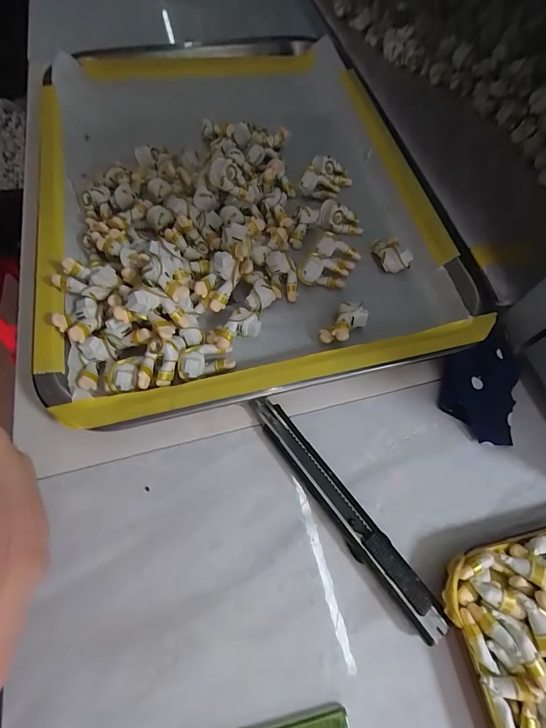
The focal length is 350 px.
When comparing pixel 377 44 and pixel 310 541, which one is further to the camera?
pixel 377 44

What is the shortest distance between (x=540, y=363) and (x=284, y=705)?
20.7 cm

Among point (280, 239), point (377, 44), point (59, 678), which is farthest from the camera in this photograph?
point (377, 44)

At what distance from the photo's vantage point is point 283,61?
0.326m

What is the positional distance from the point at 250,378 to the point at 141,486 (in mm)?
77

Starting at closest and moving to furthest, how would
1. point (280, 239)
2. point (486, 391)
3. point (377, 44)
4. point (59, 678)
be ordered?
point (59, 678)
point (486, 391)
point (280, 239)
point (377, 44)

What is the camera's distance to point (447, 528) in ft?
0.571

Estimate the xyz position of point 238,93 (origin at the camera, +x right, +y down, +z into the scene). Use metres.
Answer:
(-0.033, -0.257, 0.331)

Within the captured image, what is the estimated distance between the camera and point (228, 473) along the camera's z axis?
7.13 inches

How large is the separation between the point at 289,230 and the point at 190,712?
0.850 ft

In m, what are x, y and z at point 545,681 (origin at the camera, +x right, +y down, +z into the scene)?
(0.105, 0.122, 0.134)

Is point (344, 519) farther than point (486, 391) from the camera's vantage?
No

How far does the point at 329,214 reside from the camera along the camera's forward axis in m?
0.239

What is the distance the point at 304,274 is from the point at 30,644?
0.225 m

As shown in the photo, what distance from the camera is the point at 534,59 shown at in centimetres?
27.6

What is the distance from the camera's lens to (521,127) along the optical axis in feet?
0.913

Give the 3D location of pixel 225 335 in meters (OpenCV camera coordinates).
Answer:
(-0.027, -0.016, 0.197)

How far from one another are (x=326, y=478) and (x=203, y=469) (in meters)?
0.064

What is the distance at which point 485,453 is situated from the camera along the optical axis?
0.625 feet

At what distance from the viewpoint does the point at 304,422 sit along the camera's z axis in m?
0.193

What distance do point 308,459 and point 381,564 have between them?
0.055 metres

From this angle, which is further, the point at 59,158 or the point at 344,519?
the point at 59,158

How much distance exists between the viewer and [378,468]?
185 mm
